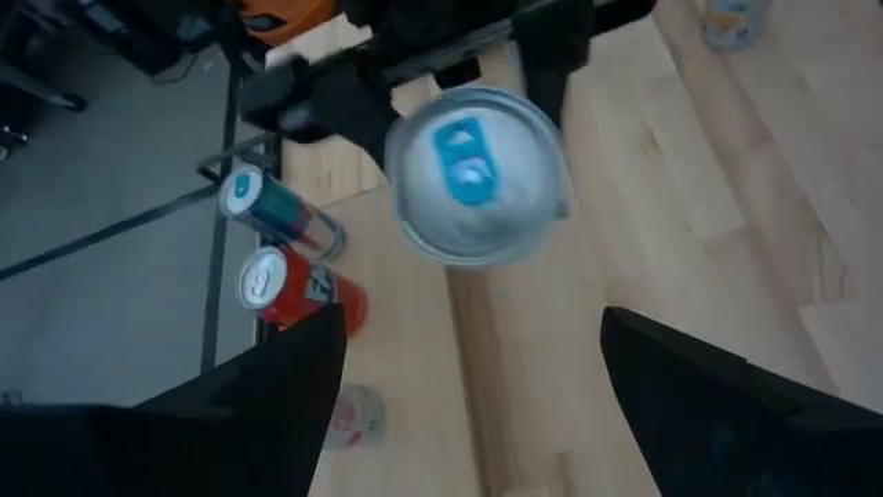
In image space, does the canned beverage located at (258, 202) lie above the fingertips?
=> yes
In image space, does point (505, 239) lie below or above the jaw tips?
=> above
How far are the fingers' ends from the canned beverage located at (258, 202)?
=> 35.0 cm
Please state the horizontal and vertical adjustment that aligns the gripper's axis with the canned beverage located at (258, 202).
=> left 17.9 cm, then down 3.9 cm
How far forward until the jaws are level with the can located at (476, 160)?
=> 2.9 cm
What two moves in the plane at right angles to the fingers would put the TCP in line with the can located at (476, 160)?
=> left 0.1 cm, then up 3.7 cm
